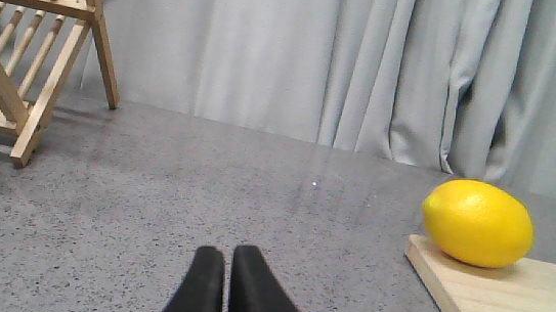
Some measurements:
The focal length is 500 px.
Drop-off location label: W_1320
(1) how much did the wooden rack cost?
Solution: can't tell from the photo
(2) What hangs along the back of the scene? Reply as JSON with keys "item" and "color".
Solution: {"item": "curtain", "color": "light grey"}
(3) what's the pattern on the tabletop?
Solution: fine grey speckles
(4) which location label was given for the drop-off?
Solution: The drop-off label is W_1320.
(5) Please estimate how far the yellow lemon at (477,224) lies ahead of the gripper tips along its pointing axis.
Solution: 0.228 m
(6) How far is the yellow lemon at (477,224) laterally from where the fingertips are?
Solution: right 0.186 m
